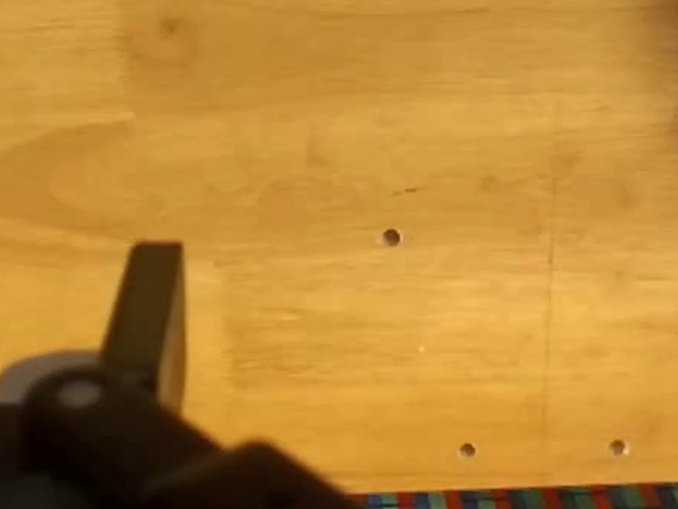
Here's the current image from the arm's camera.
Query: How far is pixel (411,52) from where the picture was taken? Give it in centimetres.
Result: About 52.4cm from the camera.
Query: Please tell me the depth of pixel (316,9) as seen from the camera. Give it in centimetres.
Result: Looks like 51.3cm.
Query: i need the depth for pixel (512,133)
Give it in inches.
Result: Roughly 21.4in.
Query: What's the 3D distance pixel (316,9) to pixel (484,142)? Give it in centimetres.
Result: 10.5cm
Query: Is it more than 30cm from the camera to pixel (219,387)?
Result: Yes.
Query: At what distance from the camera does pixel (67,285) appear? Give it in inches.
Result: Depth: 22.2in.
